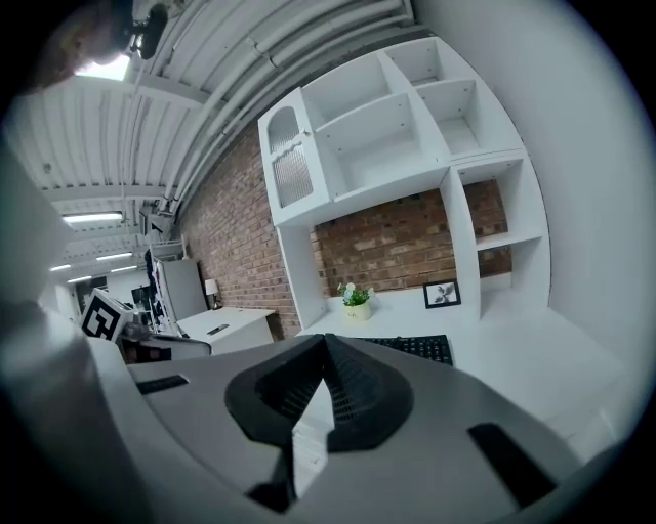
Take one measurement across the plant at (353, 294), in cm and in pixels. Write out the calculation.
Real size ≈ 14.2 cm
Edges: (340, 294), (374, 294)
Apparent size = 374 - 340 = 34 px
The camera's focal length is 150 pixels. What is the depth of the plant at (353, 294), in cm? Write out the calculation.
Depth = focal length * real size / apparent size = 150 * 14.2 / 34 = 62.6 cm
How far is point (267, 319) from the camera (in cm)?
128.1
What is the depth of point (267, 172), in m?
0.64
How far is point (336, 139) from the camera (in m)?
0.58
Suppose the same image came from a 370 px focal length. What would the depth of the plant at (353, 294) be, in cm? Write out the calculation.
Depth = focal length * real size / apparent size = 370 * 14.2 / 34 = 154.5 cm
